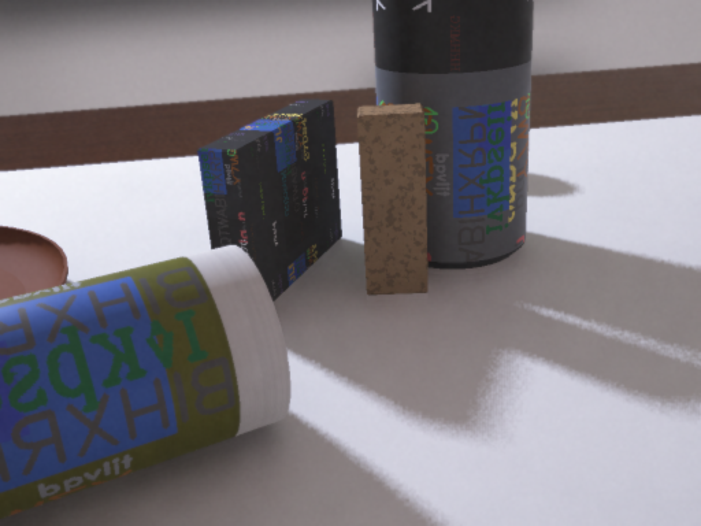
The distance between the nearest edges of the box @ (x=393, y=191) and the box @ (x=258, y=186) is 3 cm.
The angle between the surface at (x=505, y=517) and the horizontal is 0°.
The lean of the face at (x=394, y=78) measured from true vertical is 0°.
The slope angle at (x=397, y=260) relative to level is 90°.
